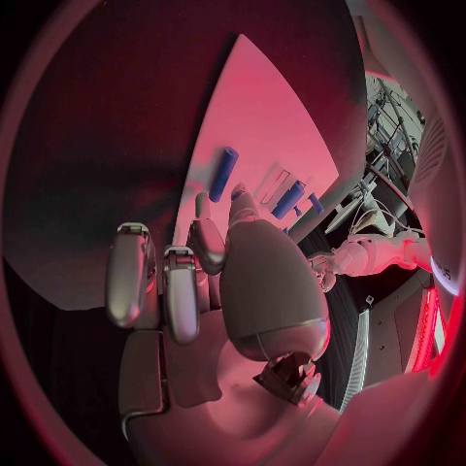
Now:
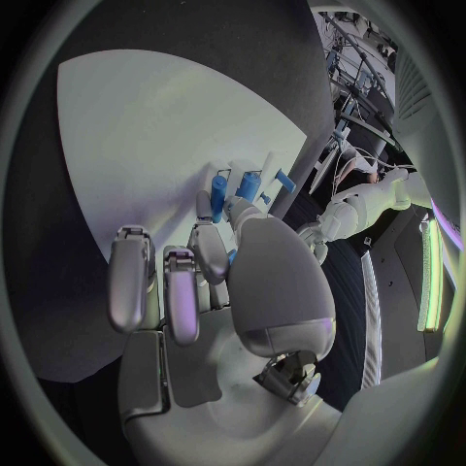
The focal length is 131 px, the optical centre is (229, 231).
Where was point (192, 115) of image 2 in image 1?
[282, 125]
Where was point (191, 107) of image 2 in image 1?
[283, 120]
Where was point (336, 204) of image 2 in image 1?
[351, 242]
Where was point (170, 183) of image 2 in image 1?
[252, 161]
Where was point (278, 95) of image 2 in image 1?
[328, 135]
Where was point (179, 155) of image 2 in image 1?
[265, 146]
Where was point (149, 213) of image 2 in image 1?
[230, 174]
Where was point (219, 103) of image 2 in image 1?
[297, 126]
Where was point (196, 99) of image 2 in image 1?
[287, 117]
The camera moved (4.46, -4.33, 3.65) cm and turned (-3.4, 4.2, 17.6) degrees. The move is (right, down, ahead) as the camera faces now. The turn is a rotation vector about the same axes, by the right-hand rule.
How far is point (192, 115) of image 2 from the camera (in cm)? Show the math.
Same point in image 1: (282, 125)
Lens distortion: too large to triangulate
Estimated depth ≈ 7.9 cm
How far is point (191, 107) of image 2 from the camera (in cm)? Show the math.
Same point in image 1: (283, 120)
Lens distortion: too large to triangulate
Estimated depth ≈ 7.5 cm
